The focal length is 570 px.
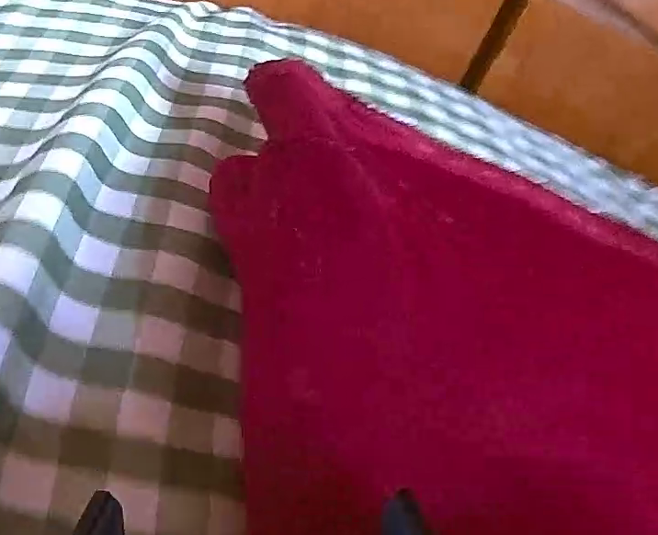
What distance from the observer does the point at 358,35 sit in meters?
0.47

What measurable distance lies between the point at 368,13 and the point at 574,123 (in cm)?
23.9

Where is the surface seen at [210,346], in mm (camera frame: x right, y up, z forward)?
(-37, -25, 175)

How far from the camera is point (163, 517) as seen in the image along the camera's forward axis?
0.13m

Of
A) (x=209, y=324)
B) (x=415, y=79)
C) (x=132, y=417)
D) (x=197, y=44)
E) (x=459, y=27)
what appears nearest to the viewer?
(x=132, y=417)

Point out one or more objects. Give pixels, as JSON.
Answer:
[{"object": "dark red folded cloth", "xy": [507, 376]}]

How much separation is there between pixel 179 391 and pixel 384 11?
1.344ft

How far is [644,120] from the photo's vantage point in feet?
1.75

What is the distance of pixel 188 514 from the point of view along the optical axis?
0.13 metres

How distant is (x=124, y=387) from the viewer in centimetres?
15.1

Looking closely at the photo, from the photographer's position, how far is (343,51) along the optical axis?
387 mm

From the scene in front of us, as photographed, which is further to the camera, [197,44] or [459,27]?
[459,27]

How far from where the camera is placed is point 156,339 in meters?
0.17

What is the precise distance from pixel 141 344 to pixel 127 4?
0.932ft

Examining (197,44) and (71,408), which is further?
(197,44)

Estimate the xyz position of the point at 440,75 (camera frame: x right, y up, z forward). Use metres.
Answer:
(0.107, 0.181, 0.505)

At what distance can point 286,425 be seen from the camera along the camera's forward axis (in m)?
0.13

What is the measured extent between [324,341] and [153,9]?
0.994ft
